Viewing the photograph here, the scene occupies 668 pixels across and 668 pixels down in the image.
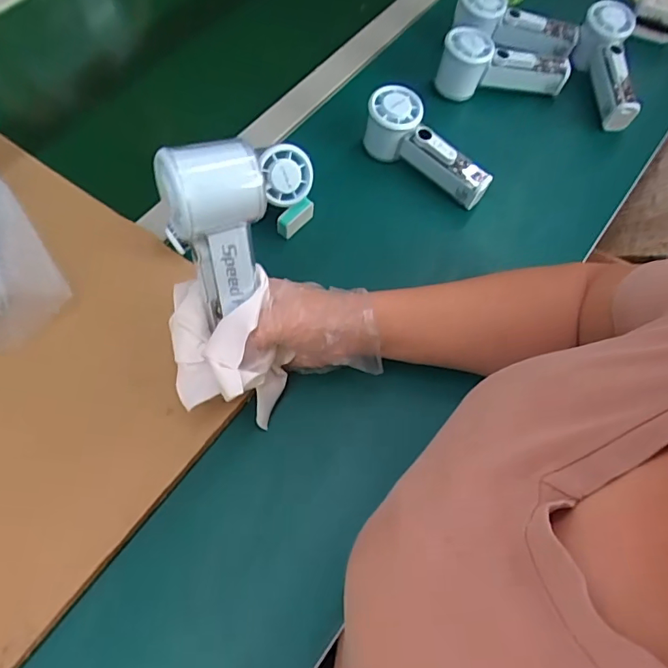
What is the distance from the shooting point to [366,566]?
288mm

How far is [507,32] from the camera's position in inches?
24.97

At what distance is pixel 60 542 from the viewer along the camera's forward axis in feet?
1.286

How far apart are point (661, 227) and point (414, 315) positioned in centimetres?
71.5

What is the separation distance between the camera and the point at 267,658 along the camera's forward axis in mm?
413

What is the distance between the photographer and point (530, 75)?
61.3cm

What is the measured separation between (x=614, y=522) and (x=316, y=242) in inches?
15.69

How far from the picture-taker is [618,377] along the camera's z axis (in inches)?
10.47

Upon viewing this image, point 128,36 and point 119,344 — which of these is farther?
point 128,36

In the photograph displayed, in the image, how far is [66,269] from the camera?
0.452 m

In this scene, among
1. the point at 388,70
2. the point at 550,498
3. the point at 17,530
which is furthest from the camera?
the point at 388,70

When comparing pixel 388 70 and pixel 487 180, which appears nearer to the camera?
pixel 487 180

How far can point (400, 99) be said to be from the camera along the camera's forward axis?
0.534 meters

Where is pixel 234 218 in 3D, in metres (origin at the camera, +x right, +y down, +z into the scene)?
(-0.067, -0.078, 0.346)

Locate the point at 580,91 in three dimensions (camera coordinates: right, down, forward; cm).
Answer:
(29.8, -29.3, 62.0)

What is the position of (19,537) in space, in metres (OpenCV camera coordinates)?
(-0.241, 0.156, 0.394)

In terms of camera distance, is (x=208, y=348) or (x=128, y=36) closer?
(x=208, y=348)

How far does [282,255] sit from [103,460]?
259mm

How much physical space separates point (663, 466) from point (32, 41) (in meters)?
1.514

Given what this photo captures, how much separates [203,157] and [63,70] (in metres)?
1.304

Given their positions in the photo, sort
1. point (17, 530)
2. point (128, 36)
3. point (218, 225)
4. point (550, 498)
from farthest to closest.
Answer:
point (128, 36), point (17, 530), point (218, 225), point (550, 498)

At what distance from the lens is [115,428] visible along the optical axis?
1.408ft

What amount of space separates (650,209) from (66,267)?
91.0cm
